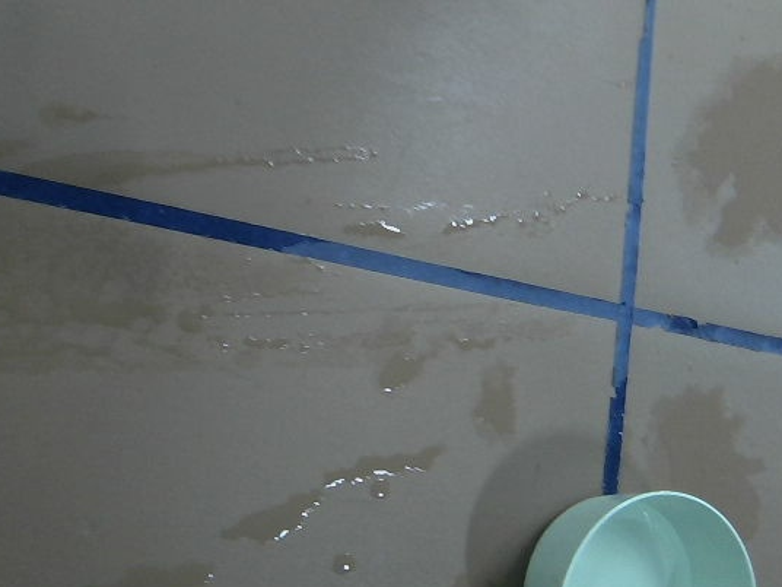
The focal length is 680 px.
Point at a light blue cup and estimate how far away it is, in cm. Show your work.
Location: (645, 573)
Opposite edges: (527, 572), (752, 572)
Size in pixels = 752 − 527 = 225 px
Physical size ≈ 11.3 cm
Distance from the camera = focal length × physical size ÷ size in pixels = 680 × 11.3 ÷ 225 = 34.2 cm
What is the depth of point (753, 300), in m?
0.403
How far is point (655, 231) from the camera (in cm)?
38.2
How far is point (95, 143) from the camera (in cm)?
28.5
